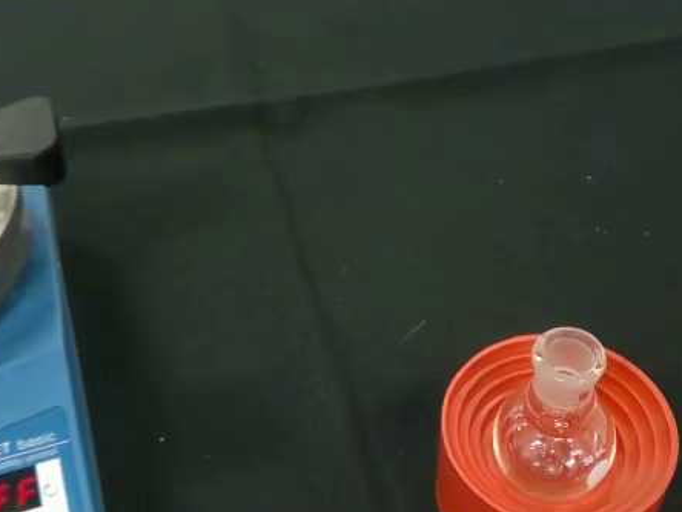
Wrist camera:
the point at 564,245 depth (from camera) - 511mm
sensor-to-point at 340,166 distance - 561mm
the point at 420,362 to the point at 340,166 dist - 154mm
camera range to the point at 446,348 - 462mm
